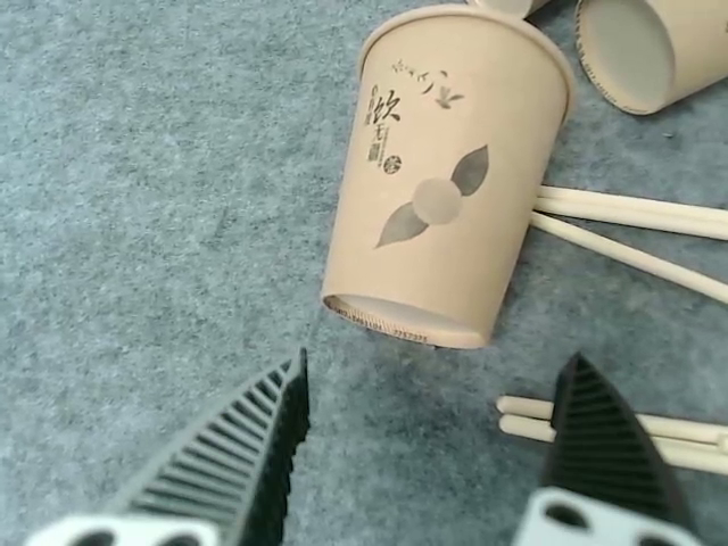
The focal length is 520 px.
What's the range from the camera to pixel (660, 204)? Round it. About 7 inches.
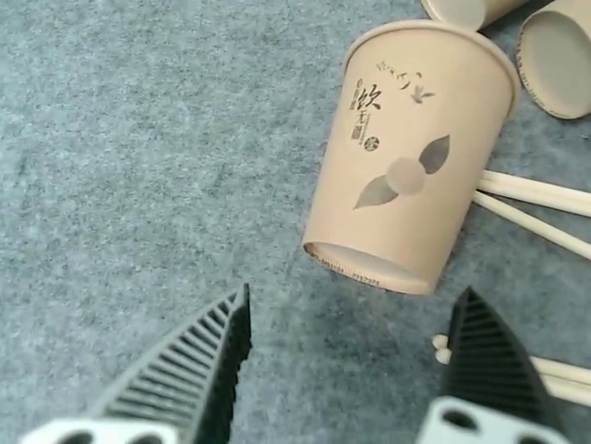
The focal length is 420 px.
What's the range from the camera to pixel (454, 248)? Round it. About 7 inches.
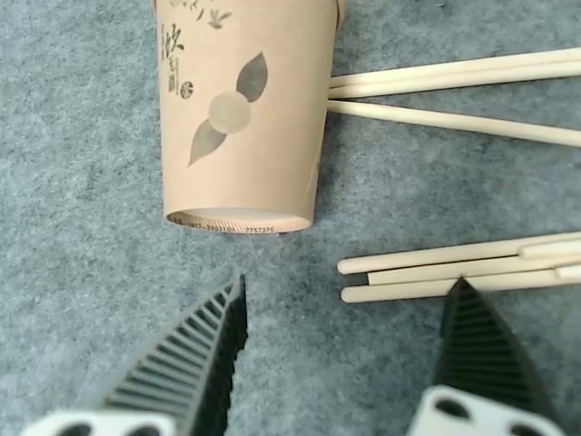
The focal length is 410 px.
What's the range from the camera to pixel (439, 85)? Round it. About 6 inches.
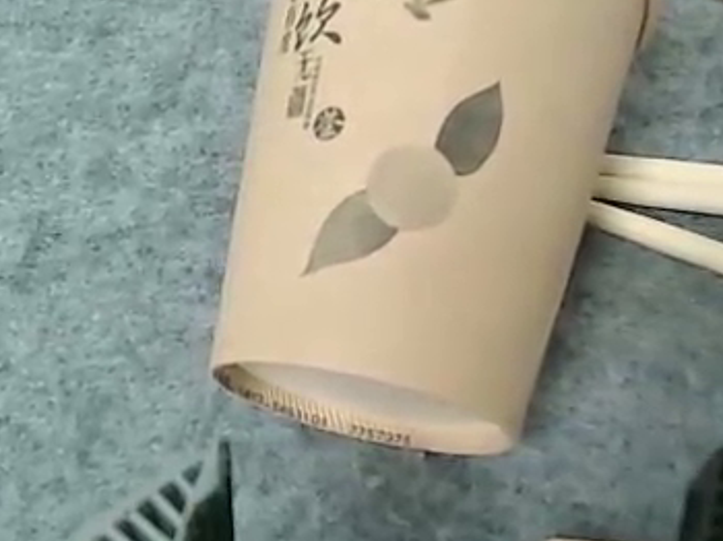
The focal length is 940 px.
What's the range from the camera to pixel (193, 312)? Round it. About 7 inches.
